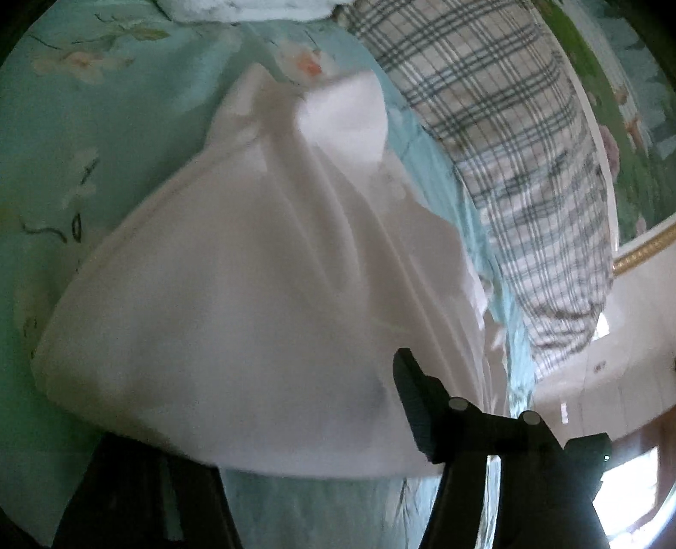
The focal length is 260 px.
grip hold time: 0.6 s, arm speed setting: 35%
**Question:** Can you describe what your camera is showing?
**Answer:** A bunched white cloth lies on a pale teal floral sheet, with a plaid bulk beside it, part of a framed picture at the upper right, and black gripper parts along the bottom.

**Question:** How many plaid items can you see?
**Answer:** Just one

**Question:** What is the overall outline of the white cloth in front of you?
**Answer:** It is roughly triangular, with a broad, rounded lower edge and a bunched-up peak at the top.

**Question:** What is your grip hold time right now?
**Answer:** 0.6 s

**Question:** How far does the camera sit from the surface at x=172, y=171? [millimetres]
**Answer:** 93 mm

